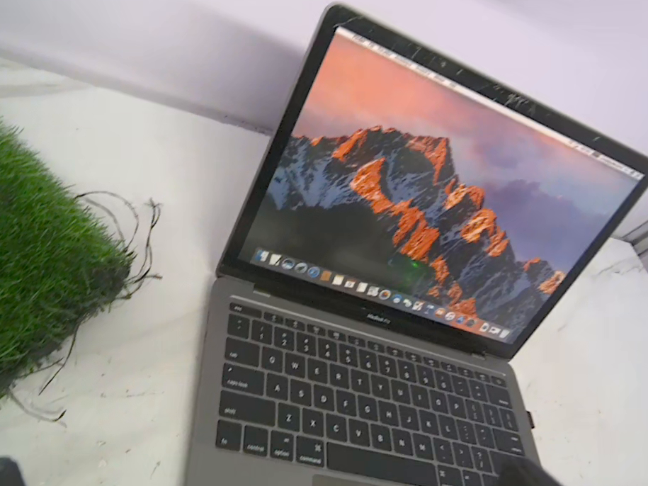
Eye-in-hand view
[request] Q: distance between point (563,61) and point (73,201)? Give it in cm. Just the number.
[reply] 51.2
[request] In three-dimensional space, how far apart are point (634,185) and point (440,208)? Give it in cm. Just the number.
[reply] 16.1
[request] Please compare point (563,61) and point (634,185) and say which is nearer to the camera.
[reply] point (634,185)
[request] Estimate the true distance between point (292,298) and point (247,407). Give it in cm. Just the number.
[reply] 9.8
[request] Is it the case that point (73,201) lies farther from the camera than point (440,208)?
[reply] Nope
[request] I want to know how far point (380,95) is from the camera. Give it in cm. Just the number.
[reply] 32.8
[request] What distance is point (292,298) from the camera at? Give it in cm. Just the number.
[reply] 40.1
